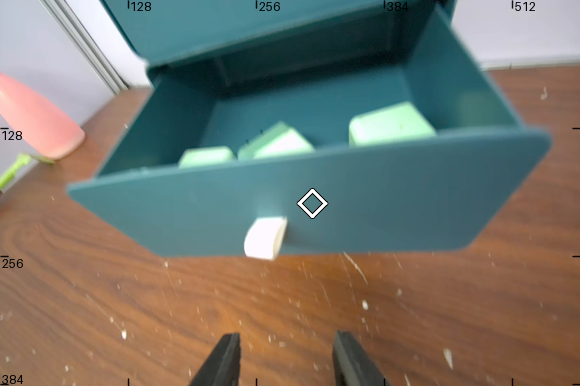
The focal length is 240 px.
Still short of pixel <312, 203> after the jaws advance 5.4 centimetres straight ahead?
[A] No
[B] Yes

A

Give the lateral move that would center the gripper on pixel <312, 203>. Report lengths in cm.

1.5 centimetres to the right

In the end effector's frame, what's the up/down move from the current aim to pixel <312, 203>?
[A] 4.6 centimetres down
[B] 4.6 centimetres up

B

